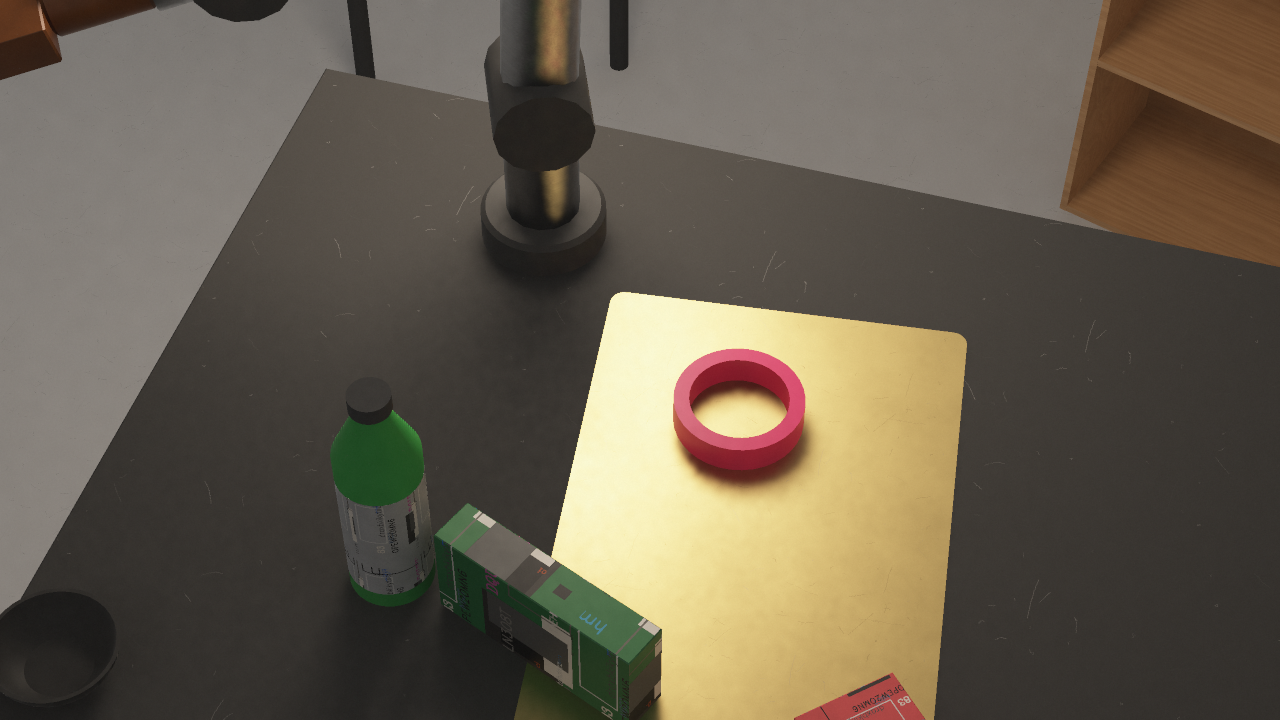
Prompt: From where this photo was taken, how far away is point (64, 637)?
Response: Approximately 1.56 m.

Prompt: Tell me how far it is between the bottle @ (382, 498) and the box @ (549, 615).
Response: Straight line: 0.14 m.

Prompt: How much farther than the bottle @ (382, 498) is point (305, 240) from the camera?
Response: It's 0.33 m deeper.

